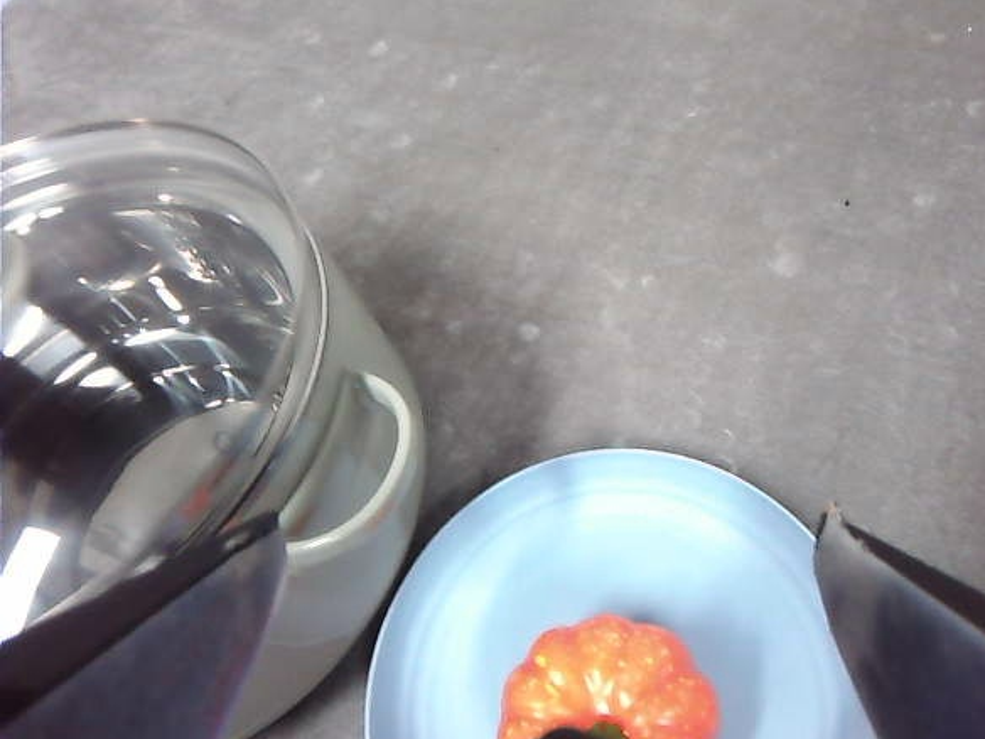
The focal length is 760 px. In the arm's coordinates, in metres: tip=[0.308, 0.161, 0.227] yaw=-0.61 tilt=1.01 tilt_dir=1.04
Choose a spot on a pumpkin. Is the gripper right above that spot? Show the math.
Pumpkin: at (611, 684)
Going straight down, the gripper lands at: (606, 730)
Gap right in the picture: about 0.002 m
Gap up in the picture: about 0.015 m
Picture right, in the arm's axes = (cos(yaw), sin(yaw)) = (cos(-0.61), sin(-0.61)) = (0.820, -0.573)
Picture up, in the arm's axes = (-sin(yaw), cos(yaw)) = (0.573, 0.820)
Move = gap right * picture right + gap up * picture up = 0.002 * (0.820, -0.573) + 0.015 * (0.573, 0.820) = (0.010, 0.011) m
Goal = tip + move = (0.308, 0.161) + (0.010, 0.011) = (0.318, 0.172) m
Distance to move = sqrt(0.010^2 + 0.011^2) = 0.015 m
Lined up (within 0.02 m)? 0.015 < 0.02, so yes
